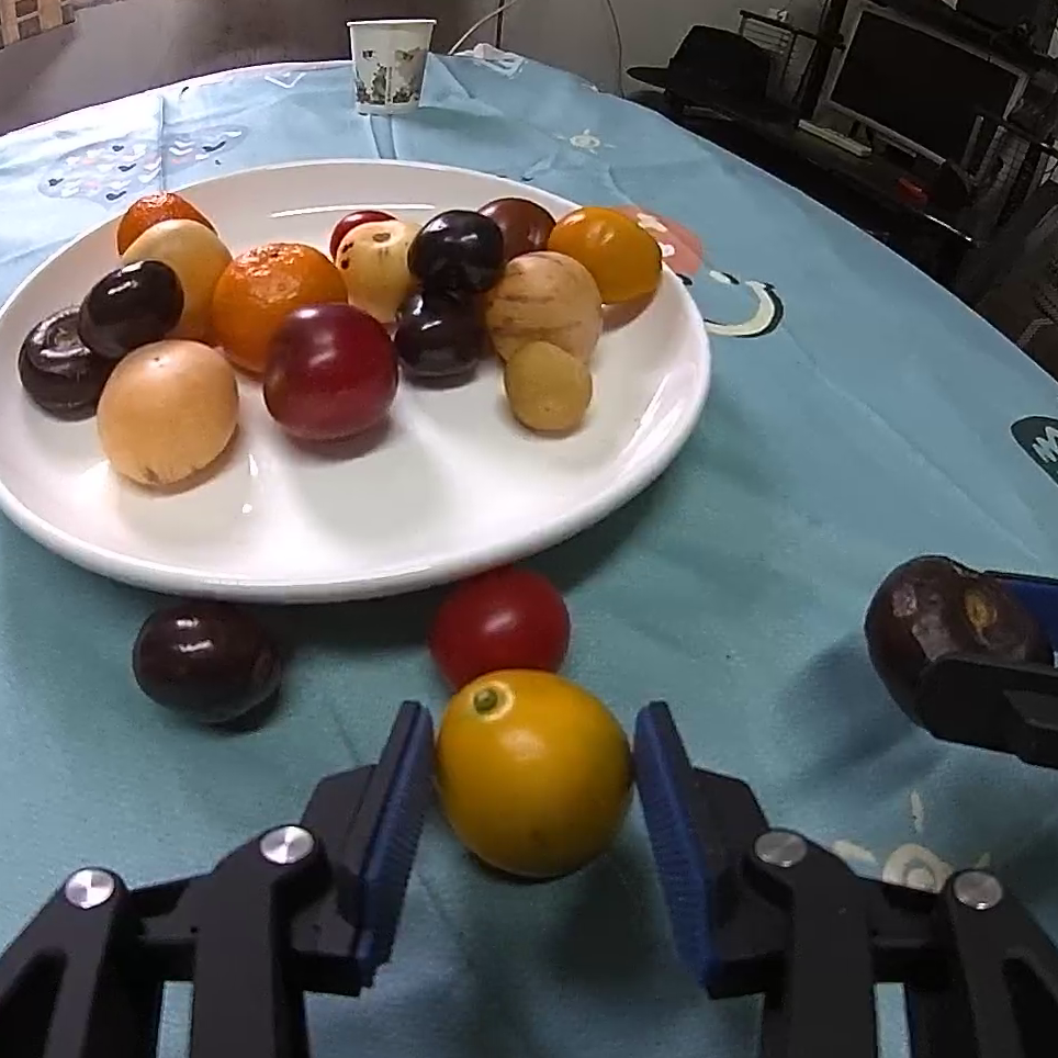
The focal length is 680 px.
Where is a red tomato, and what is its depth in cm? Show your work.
Pixel: (504, 617)
Edge pixels: (430, 637), (566, 612)
Size in the image = sqrt((566 - 430)^2 + (637 - 612)^2) = 138 px
Physical size: about 3.0 cm
Distance from the camera = focal length * physical size / size in the image = 680 * 3.0 / 138 = 14.8 cm
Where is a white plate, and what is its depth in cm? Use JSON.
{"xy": [461, 493], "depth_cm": 18.9}
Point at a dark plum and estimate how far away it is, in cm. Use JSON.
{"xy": [204, 662], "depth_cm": 12.3}
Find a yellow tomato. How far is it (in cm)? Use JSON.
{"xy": [528, 755], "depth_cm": 11.0}
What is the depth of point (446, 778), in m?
0.116
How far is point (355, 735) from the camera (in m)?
0.144
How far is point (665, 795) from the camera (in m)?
0.096
